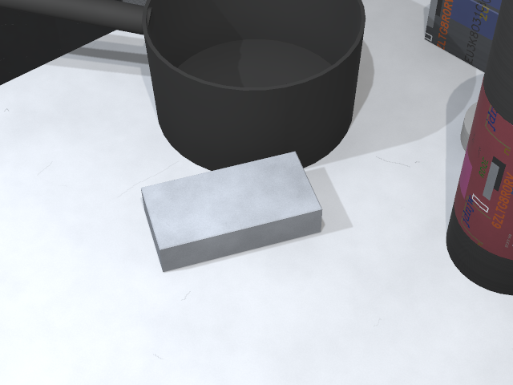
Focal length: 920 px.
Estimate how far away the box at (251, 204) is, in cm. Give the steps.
Real size ≈ 12.1 cm
Edges: (151, 230), (312, 189)
Apparent size = √((312 − 151)² + (230 − 189)²) = 166 px
Distance from the camera = focal length × real size / apparent size = 920 × 12.1 / 166 = 67.1 cm
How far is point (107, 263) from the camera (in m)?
0.664
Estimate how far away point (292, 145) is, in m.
0.695
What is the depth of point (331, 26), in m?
0.768
